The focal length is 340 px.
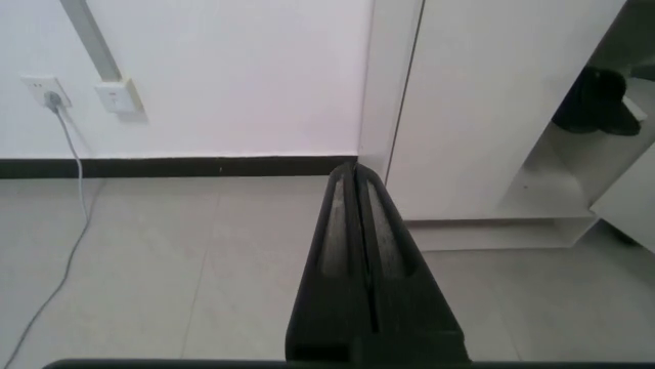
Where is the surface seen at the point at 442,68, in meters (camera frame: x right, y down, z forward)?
(0.167, -0.174, 0.472)

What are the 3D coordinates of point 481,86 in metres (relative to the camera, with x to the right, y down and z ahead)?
(0.237, -0.157, 0.500)

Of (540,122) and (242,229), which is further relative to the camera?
(242,229)

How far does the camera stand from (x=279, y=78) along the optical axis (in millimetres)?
784

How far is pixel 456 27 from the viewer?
430 millimetres

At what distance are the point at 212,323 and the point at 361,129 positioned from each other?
58.4 centimetres

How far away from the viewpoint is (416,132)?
556 mm

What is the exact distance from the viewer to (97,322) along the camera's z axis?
72.2 centimetres

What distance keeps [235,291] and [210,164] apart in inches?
14.78

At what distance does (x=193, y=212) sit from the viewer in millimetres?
904

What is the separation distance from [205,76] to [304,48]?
0.793 feet

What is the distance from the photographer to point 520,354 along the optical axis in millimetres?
697

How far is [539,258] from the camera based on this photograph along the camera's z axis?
2.804 feet

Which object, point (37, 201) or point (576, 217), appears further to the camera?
point (37, 201)

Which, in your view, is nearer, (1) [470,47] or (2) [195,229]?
(1) [470,47]

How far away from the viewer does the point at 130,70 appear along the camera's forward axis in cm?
75.5

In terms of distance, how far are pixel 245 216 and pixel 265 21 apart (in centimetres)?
48.4

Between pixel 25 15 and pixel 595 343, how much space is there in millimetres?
1393

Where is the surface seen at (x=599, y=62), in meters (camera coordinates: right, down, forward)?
(0.618, -0.289, 0.737)

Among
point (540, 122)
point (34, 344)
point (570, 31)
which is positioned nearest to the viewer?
point (570, 31)

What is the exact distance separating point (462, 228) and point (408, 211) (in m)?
0.246

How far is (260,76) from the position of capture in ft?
2.559

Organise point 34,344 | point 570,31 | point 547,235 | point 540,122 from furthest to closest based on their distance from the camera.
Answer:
point 547,235
point 34,344
point 540,122
point 570,31
